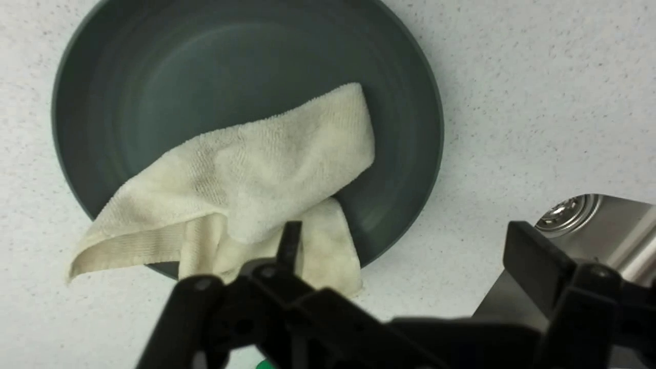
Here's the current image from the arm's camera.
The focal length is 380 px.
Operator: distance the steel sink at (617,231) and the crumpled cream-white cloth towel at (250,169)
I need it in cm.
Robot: Close to 38.0 centimetres.
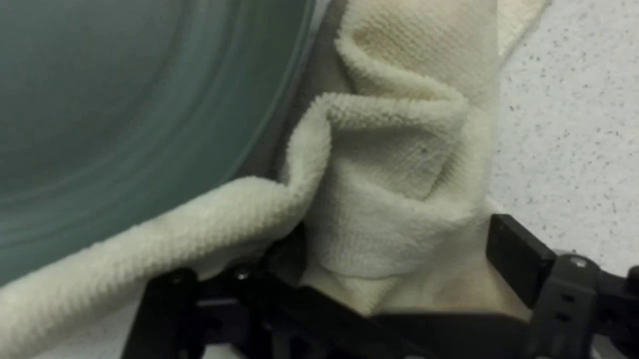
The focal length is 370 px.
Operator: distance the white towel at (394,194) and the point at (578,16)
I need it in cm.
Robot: Close to 11.6 centimetres.
